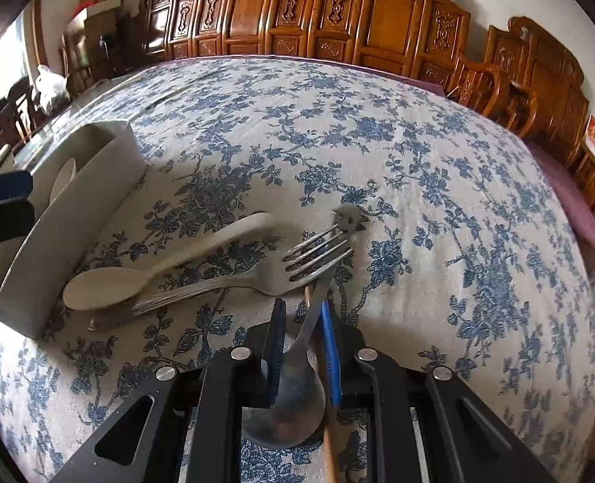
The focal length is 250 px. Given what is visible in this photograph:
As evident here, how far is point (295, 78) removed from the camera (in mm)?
357

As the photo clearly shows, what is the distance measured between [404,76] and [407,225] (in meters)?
1.045

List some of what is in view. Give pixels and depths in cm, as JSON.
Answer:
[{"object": "wooden chopstick", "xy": [330, 448], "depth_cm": 8.5}, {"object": "steel fork", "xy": [241, 281], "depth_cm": 13.7}, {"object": "steel spoon", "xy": [285, 412], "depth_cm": 9.2}]

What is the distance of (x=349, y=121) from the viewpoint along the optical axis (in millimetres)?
259

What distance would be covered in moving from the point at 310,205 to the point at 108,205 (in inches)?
6.70

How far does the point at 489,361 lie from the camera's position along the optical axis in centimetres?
10.7

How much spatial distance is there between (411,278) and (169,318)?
0.493ft

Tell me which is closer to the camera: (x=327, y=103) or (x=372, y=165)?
(x=372, y=165)

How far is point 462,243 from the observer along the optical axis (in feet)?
0.530

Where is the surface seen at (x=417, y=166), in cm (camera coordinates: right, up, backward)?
(12.0, 7.6, -21.6)

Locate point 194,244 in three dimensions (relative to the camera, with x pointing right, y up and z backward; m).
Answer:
(-0.068, -0.002, -0.151)

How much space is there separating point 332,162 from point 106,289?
0.203 m

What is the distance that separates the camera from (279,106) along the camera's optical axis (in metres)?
0.278

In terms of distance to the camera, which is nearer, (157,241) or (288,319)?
(288,319)

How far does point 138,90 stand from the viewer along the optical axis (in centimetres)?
38.5

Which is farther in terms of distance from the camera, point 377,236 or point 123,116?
point 123,116

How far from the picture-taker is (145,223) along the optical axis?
16.3 centimetres

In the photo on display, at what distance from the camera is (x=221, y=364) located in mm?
68
